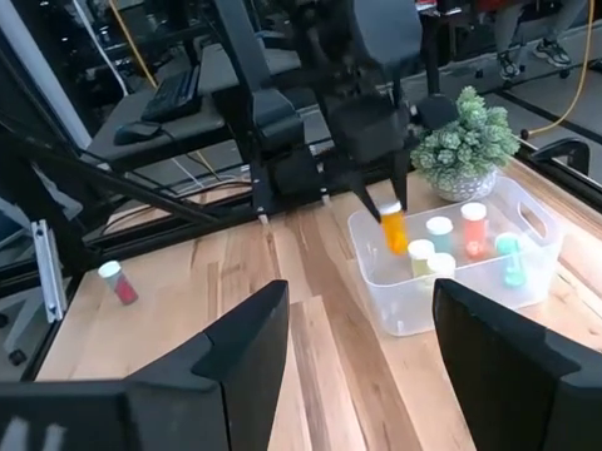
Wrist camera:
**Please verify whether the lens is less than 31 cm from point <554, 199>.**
No

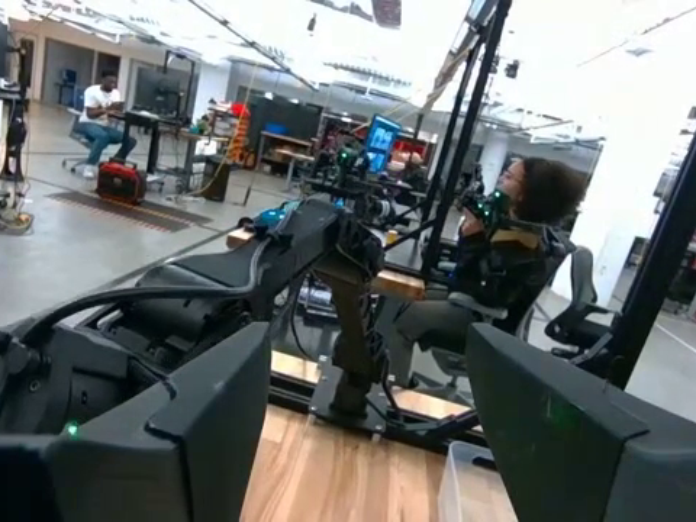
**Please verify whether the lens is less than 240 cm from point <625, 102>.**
No

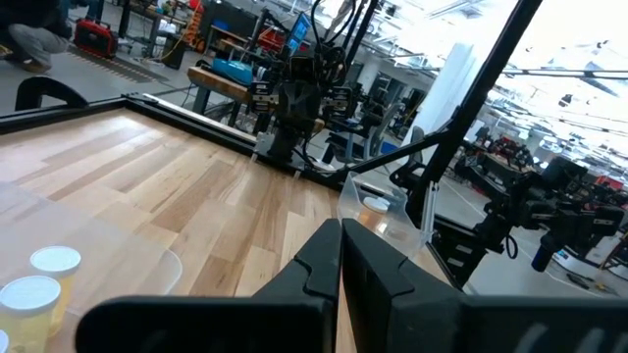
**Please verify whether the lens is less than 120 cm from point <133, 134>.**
Yes

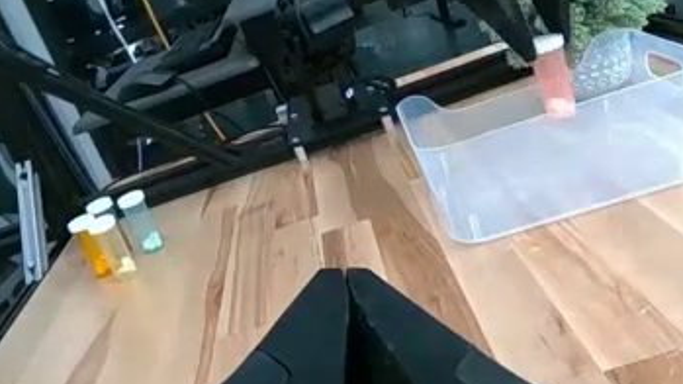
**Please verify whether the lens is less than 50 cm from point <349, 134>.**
No

